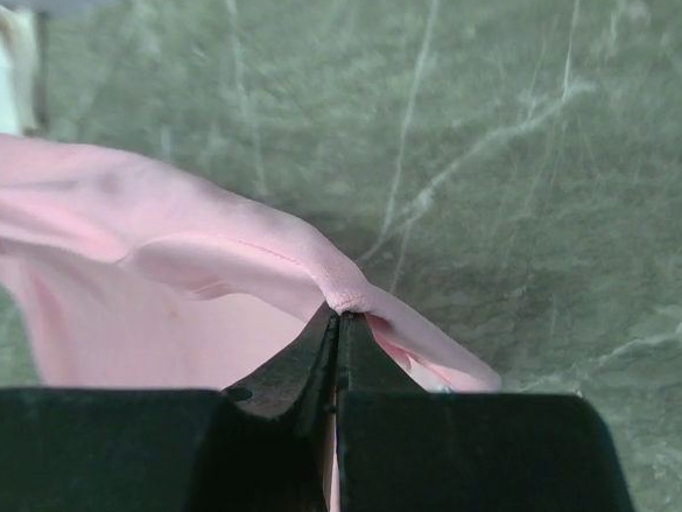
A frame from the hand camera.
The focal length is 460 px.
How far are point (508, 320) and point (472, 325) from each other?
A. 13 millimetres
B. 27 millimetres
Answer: B.
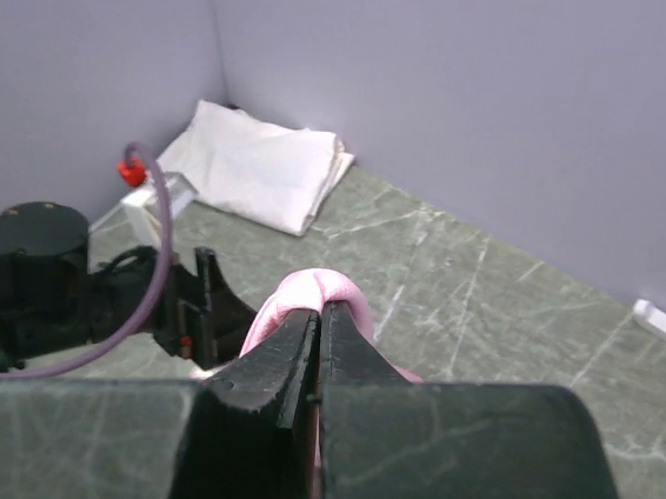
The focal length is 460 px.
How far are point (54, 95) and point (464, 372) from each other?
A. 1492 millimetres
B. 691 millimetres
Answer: B.
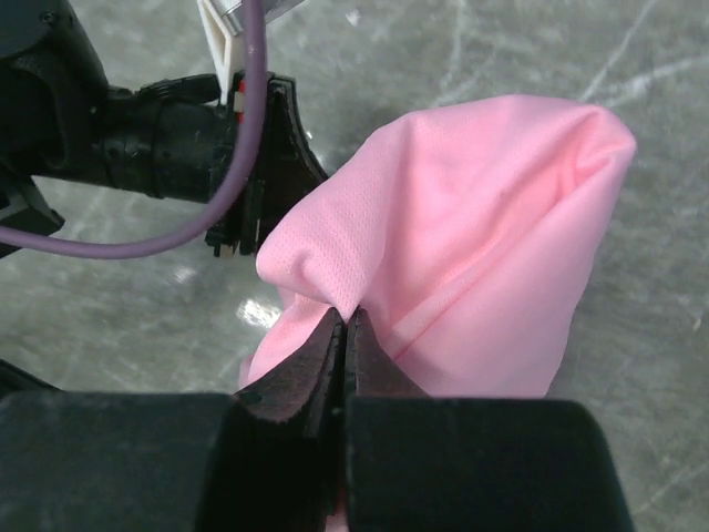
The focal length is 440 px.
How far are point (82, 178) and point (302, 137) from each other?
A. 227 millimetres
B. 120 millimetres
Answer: B.
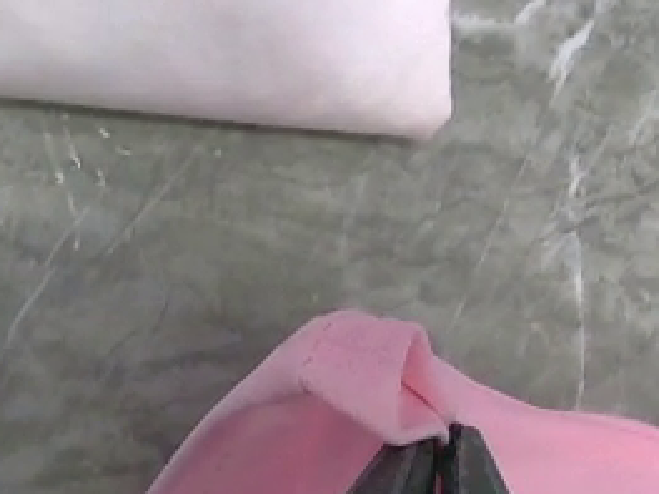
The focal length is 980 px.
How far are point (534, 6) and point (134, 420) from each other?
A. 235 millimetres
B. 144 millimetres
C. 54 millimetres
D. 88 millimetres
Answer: B.
